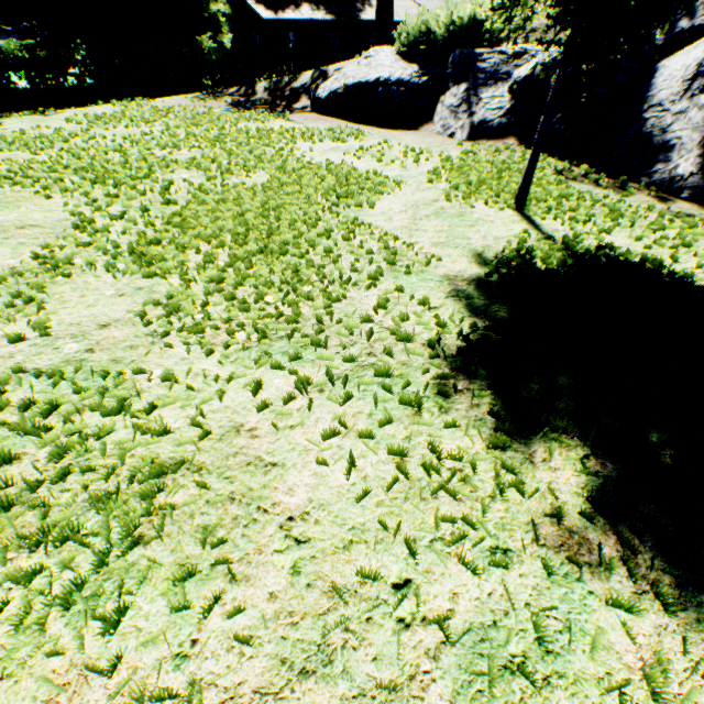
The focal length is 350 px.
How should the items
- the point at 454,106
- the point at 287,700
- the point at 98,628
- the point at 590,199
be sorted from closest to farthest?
the point at 287,700, the point at 98,628, the point at 590,199, the point at 454,106

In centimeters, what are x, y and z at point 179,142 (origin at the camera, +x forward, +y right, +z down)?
(701, -343, -417)

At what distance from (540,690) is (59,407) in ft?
8.31

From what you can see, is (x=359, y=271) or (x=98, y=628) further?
(x=359, y=271)

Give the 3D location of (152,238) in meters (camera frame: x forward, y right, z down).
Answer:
(3.67, -2.08, -1.19)

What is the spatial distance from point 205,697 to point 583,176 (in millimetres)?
7062

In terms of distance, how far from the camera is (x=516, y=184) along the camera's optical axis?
5.03 m

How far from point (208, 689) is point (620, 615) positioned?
4.94 ft

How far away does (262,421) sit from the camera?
2014 mm

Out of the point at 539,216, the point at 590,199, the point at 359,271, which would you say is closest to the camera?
the point at 359,271

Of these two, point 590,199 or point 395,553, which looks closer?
point 395,553

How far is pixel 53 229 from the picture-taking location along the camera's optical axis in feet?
12.9

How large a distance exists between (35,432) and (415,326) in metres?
2.35

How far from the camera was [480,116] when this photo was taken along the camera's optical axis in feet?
23.6

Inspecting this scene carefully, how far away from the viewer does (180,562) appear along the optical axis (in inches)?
56.9

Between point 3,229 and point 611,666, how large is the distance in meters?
5.92

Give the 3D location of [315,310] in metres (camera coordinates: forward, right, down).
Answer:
(2.81, -0.29, -0.33)

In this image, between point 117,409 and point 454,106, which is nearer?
point 117,409

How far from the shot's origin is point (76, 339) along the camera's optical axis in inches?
99.2

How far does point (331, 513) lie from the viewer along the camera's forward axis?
1629 mm

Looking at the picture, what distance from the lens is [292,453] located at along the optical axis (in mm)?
1862

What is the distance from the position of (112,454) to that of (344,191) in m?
4.12

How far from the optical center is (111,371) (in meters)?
2.28
